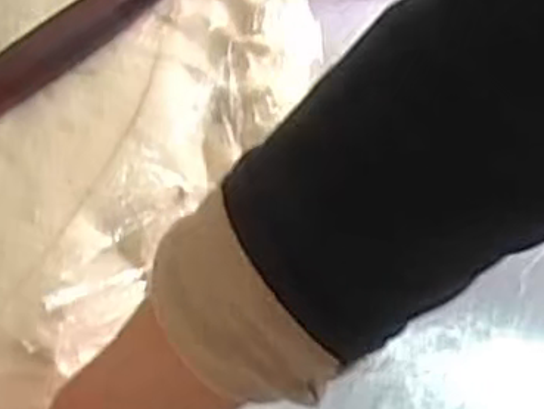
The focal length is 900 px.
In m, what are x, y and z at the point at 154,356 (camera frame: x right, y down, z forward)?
(-0.054, 0.070, 0.413)

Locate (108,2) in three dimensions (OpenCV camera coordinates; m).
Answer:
(-0.109, -0.134, 0.594)

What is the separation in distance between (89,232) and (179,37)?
16.4cm

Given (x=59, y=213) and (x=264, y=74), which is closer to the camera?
(x=59, y=213)

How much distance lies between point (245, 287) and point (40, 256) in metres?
0.203

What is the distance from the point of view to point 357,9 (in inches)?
28.69

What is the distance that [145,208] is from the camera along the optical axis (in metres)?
0.558

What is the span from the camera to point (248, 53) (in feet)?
2.030

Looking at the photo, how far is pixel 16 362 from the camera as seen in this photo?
1.672 feet

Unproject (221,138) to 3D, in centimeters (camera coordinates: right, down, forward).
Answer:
(-3.4, -4.5, 61.2)

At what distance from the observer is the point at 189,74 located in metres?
0.608

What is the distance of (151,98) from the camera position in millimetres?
565

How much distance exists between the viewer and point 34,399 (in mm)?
506

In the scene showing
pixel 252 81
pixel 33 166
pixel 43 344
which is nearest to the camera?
pixel 43 344

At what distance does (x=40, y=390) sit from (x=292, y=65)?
11.20 inches

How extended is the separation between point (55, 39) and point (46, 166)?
86 mm

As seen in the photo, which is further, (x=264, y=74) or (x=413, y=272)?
(x=264, y=74)

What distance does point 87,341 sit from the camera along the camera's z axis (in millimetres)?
511

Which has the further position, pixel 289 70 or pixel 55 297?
pixel 289 70

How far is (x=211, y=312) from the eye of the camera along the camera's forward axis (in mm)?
374

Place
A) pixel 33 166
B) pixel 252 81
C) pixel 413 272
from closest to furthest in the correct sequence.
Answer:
pixel 413 272 < pixel 33 166 < pixel 252 81

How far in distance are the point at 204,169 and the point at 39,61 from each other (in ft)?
0.423

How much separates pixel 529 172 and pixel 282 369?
0.428 feet
